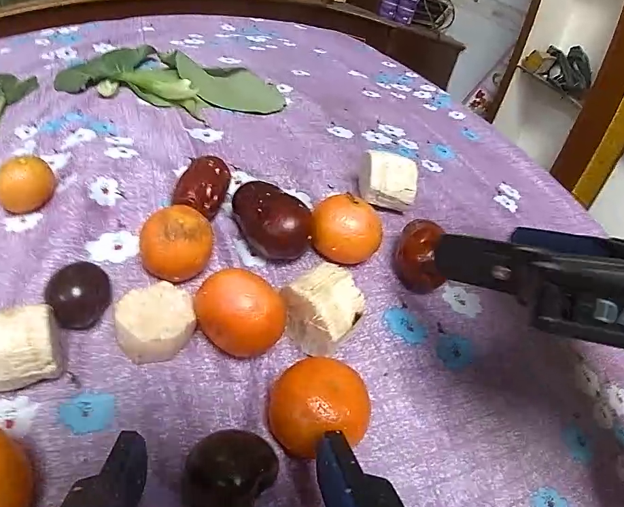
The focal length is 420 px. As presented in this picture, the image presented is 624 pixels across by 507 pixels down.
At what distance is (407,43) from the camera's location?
1417 mm

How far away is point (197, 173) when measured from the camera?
20.5 centimetres

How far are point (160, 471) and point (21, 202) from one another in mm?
156

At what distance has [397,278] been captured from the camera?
0.715ft

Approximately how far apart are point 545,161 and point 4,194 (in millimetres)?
1544

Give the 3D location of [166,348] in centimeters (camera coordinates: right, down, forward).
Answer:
(-5.2, 3.4, 14.0)

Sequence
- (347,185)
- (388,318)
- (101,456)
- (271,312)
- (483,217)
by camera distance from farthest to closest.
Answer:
(483,217) → (347,185) → (388,318) → (271,312) → (101,456)

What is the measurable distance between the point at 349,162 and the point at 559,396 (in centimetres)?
20.9

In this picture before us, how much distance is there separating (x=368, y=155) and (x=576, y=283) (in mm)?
172

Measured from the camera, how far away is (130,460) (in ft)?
0.286

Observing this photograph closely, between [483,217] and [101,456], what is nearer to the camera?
[101,456]

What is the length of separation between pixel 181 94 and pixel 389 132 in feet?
0.605

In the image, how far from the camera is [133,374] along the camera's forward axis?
137mm

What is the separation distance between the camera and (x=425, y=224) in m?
0.219

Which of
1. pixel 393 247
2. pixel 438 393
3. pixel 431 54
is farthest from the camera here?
pixel 431 54

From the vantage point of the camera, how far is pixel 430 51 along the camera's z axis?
149.0cm

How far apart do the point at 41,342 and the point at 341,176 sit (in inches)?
8.59

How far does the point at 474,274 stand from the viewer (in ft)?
0.513

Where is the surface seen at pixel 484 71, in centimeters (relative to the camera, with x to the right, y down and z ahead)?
(72.5, -75.8, 149.5)

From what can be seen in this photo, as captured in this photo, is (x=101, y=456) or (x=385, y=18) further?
(x=385, y=18)

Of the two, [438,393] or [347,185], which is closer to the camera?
[438,393]

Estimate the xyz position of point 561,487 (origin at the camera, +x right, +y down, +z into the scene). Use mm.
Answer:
(124, 99, 148)

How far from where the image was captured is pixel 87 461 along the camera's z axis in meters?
0.108
